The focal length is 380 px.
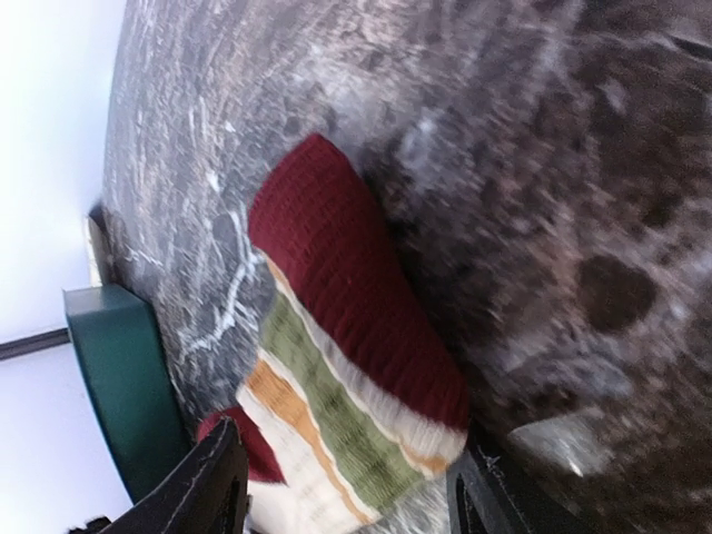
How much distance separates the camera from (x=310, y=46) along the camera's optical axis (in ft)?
0.357

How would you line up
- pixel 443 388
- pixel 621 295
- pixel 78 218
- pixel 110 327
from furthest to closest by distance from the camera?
pixel 78 218, pixel 110 327, pixel 443 388, pixel 621 295

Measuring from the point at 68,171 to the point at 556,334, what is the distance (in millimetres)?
625

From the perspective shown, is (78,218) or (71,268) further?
(71,268)

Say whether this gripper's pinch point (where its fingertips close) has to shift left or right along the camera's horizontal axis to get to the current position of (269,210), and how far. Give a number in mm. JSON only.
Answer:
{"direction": "left", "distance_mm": 20}

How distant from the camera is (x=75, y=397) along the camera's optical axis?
0.677 metres

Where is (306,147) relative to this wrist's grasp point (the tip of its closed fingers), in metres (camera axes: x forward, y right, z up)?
(0.002, -0.011, 0.083)

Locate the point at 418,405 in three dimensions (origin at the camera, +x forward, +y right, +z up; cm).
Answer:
(8.0, 1.6, -3.1)

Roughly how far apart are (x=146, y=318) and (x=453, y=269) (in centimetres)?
31.2

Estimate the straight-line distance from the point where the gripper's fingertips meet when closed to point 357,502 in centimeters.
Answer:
3.5

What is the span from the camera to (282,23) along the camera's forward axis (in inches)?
4.61

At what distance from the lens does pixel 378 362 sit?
0.083 meters

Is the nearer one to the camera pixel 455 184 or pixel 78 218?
pixel 455 184

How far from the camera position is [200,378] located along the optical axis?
256 mm

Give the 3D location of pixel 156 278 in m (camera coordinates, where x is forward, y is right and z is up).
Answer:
(0.296, -0.161, -0.010)

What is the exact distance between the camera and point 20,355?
2.140 ft

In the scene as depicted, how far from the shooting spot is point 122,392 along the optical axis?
0.291 m

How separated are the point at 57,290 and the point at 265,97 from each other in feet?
2.494

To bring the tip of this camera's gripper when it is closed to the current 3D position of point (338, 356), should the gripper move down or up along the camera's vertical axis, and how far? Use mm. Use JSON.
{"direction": "up", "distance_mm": 31}

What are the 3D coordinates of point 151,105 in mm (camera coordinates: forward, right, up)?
(242, -145, 120)

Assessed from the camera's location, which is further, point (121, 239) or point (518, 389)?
point (121, 239)

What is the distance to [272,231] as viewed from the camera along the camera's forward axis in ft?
0.311

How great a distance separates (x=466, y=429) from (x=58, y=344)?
96.4 cm

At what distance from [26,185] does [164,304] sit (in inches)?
15.26

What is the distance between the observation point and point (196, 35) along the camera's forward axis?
171mm

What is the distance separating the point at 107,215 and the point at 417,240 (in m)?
0.526

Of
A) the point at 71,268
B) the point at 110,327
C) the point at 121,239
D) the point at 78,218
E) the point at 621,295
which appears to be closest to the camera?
the point at 621,295
